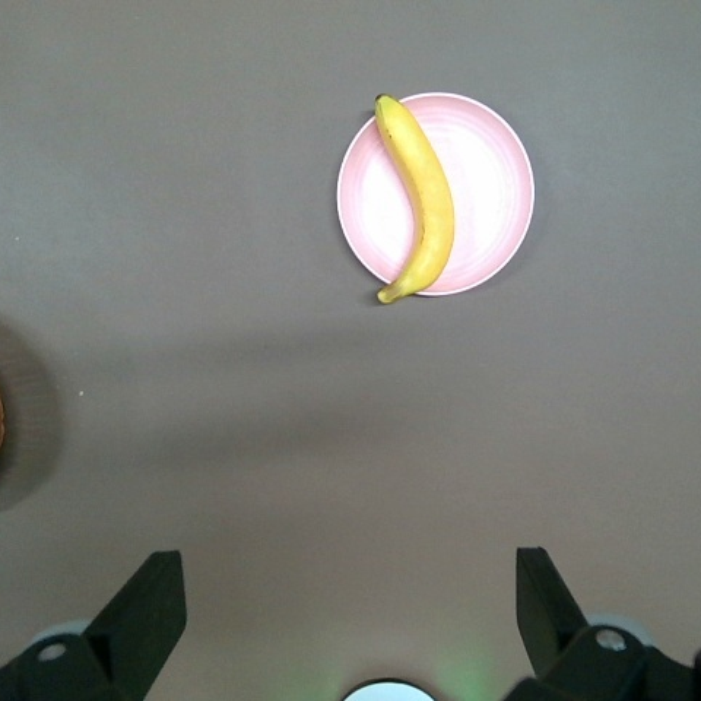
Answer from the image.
Prompt: In your own frame, how far and which ways do you need to move to touch the banana at x=418, y=196? Report lengths in millimetres.
Response: right by 45 mm / up by 166 mm / forward by 408 mm

